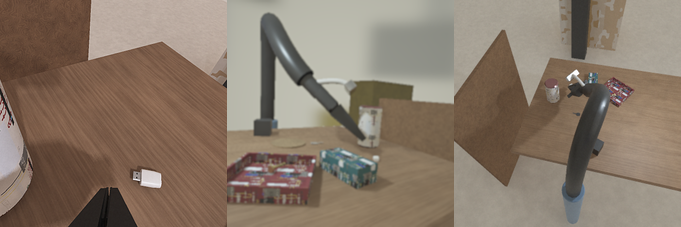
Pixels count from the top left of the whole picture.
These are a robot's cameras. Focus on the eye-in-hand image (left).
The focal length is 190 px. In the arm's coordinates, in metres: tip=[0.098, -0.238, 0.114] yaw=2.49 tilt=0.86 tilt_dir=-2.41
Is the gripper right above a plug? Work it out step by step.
Plug: at (147, 178)
Spot straight below the gripper: (103, 213)
Gap right in the image ≈ 0.036 m
Gap up in the image ≈ 0.026 m
Image right, in the arm's axes = (cos(yaw), sin(yaw)) = (cos(2.49), sin(2.49)) = (-0.795, 0.606)
Image up, in the arm's axes = (-sin(yaw), cos(yaw)) = (-0.606, -0.795)
Move = gap right × image right + gap up × image up = 0.036 × (-0.795, 0.606) + 0.026 × (-0.606, -0.795) = (-0.044, 0.001) m
Target = tip + move = (0.098, -0.238) + (-0.044, 0.001) = (0.054, -0.237) m
Length of the move = √((-0.044)² + 0.001²) = 0.044 m
Lined up (within 0.02 m)? 0.044 ≥ 0.02, so no
